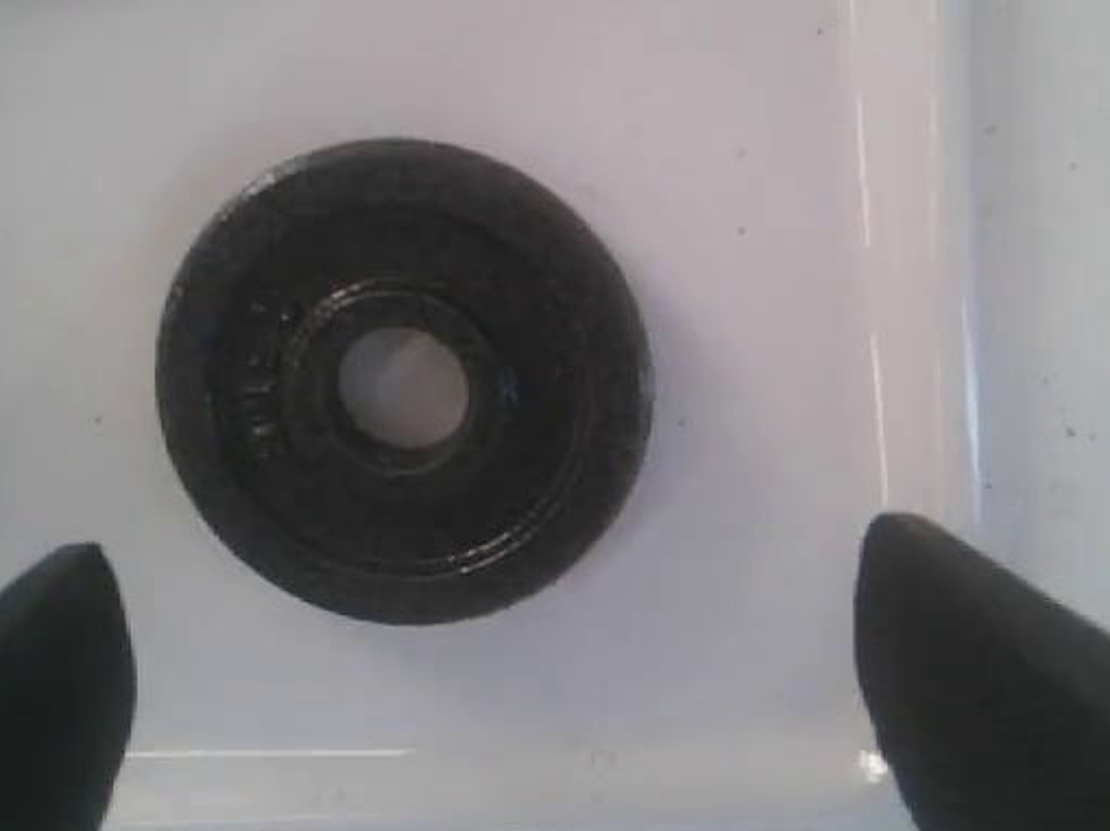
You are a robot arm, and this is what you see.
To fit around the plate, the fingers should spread 9.3 centimeters.
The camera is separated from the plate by 19.9 centimeters.
